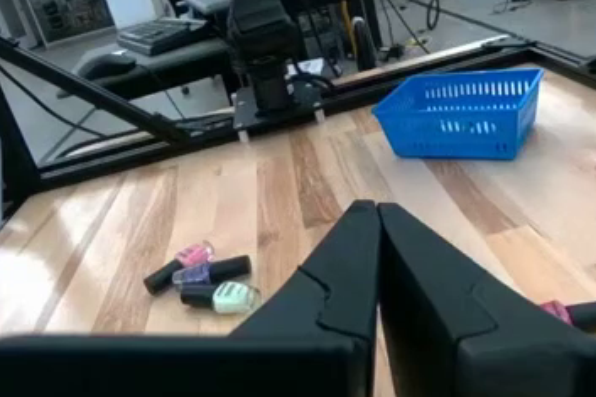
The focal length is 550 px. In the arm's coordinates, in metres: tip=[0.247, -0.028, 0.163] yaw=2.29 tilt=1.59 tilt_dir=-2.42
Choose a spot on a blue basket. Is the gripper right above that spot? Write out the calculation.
Blue basket: at (453, 114)
Where the gripper would land: below the image
Error right in the image: about 0.081 m
Error up in the image: about 0.399 m
Image right, in the arm's axes = (cos(yaw), sin(yaw)) = (cos(2.29), sin(2.29)) = (-0.659, 0.752)
Image up, in the arm's axes = (-sin(yaw), cos(yaw)) = (-0.752, -0.659)
Move = error right * image right + error up * image up = 0.081 * (-0.659, 0.752) + 0.399 * (-0.752, -0.659) = (-0.353, -0.202) m
Goal = tip + move = (0.247, -0.028) + (-0.353, -0.202) = (-0.106, -0.230) m
Length of the move = sqrt((-0.353)^2 + (-0.202)^2) = 0.407 m
Lined up (within 0.02 m)? 0.407 >= 0.02, so no
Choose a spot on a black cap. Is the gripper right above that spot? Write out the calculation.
Black cap: at (198, 294)
Where the gripper would land: below the image
Error right in the image: about -0.153 m
Error up in the image: about 0.249 m
Image right, in the arm's axes = (cos(yaw), sin(yaw)) = (cos(2.29), sin(2.29)) = (-0.659, 0.752)
Image up, in the arm's axes = (-sin(yaw), cos(yaw)) = (-0.752, -0.659)
Move = error right * image right + error up * image up = -0.153 * (-0.659, 0.752) + 0.249 * (-0.752, -0.659) = (-0.086, -0.279) m
Goal = tip + move = (0.247, -0.028) + (-0.086, -0.279) = (0.161, -0.307) m
Length of the move = sqrt((-0.086)^2 + (-0.279)^2) = 0.292 m
Lined up (within 0.02 m)? 0.292 >= 0.02, so no
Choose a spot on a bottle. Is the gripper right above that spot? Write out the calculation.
Bottle: at (232, 298)
Where the gripper would land: below the image
Error right in the image: about -0.124 m
Error up in the image: about 0.238 m
Image right, in the arm's axes = (cos(yaw), sin(yaw)) = (cos(2.29), sin(2.29)) = (-0.659, 0.752)
Image up, in the arm's axes = (-sin(yaw), cos(yaw)) = (-0.752, -0.659)
Move = error right * image right + error up * image up = -0.124 * (-0.659, 0.752) + 0.238 * (-0.752, -0.659) = (-0.097, -0.250) m
Goal = tip + move = (0.247, -0.028) + (-0.097, -0.250) = (0.150, -0.278) m
Length of the move = sqrt((-0.097)^2 + (-0.250)^2) = 0.268 m
Lined up (within 0.02 m)? 0.268 >= 0.02, so no
